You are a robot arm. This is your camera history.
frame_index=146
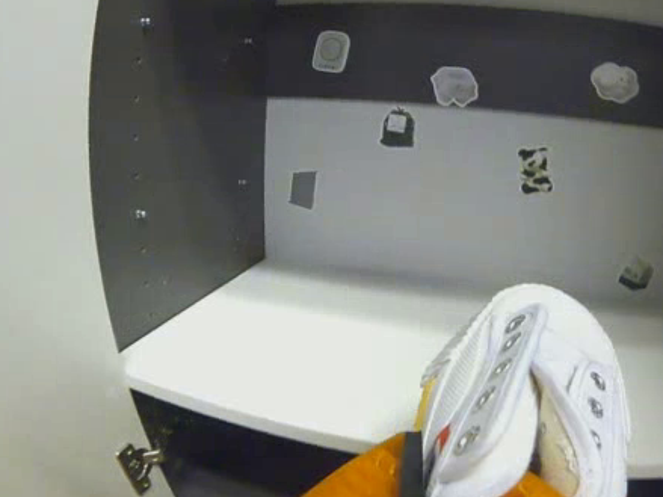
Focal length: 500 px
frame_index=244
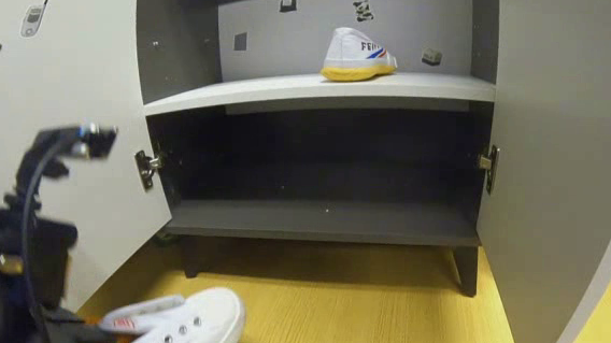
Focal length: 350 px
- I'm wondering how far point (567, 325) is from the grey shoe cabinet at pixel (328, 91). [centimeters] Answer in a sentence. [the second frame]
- The segment joining the grey shoe cabinet at pixel (328, 91) and point (567, 325) has a length of 34.6cm.
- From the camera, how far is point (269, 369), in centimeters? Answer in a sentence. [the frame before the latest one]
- From the look of it, point (269, 369) is 33.6cm from the camera.
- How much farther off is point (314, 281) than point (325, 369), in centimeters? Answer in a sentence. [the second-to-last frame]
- The depth gap between point (325, 369) and the farther point (314, 281) is 16.2cm.
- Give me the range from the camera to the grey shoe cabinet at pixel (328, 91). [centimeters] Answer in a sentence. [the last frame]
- From the lens, the grey shoe cabinet at pixel (328, 91) is about 38.7cm away.
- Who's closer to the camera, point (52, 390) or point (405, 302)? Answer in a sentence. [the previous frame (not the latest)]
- In the depth comparison of point (52, 390) and point (405, 302), the closer one is point (52, 390).
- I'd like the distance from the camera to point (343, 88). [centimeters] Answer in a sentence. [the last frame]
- The distance between the camera and point (343, 88) comes out to 38.2cm.
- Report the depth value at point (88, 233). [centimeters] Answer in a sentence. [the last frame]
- The distance between the lens and point (88, 233) is 35.1cm.
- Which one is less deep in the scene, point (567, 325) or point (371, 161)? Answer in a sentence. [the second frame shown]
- Between point (567, 325) and point (371, 161), the one more in the foreground is point (567, 325).
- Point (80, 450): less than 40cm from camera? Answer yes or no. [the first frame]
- yes
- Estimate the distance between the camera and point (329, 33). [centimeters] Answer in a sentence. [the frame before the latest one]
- Point (329, 33) has a depth from the camera of 46.1cm.
